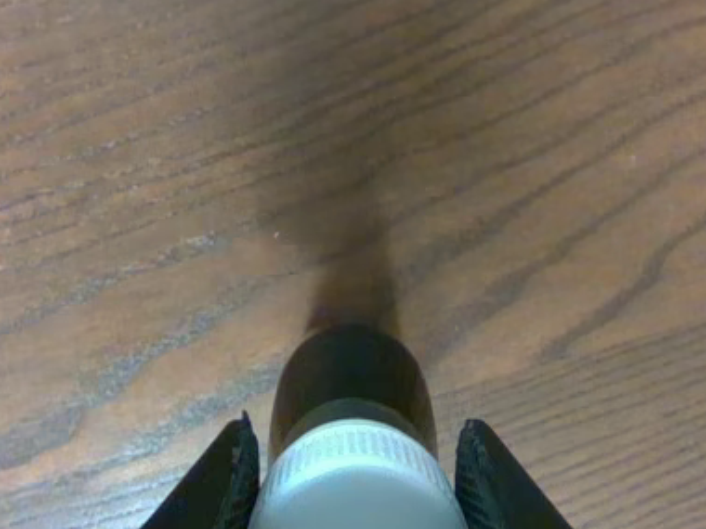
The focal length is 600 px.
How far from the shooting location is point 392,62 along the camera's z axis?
0.190 meters

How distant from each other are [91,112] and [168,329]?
7.2cm

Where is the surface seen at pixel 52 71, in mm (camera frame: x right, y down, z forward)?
(-94, -61, 188)

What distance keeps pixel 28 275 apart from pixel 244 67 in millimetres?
93

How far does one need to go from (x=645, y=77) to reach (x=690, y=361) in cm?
9.2

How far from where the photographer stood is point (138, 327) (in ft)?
0.610

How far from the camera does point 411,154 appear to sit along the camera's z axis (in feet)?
0.622

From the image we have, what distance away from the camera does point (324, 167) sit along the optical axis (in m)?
0.189

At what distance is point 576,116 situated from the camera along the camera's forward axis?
0.191 metres

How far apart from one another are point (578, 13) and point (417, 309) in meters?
0.109

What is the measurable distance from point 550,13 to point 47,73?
0.529 feet

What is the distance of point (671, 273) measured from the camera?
19.0 centimetres

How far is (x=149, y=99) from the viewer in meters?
0.188

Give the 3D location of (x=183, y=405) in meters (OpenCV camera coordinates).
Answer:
(-0.052, 0.043, 0.186)

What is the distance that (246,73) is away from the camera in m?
0.189

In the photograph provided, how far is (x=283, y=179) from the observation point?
0.188m

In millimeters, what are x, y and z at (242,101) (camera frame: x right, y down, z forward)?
(-35, -51, 189)

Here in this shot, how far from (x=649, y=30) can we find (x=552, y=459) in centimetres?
14.1
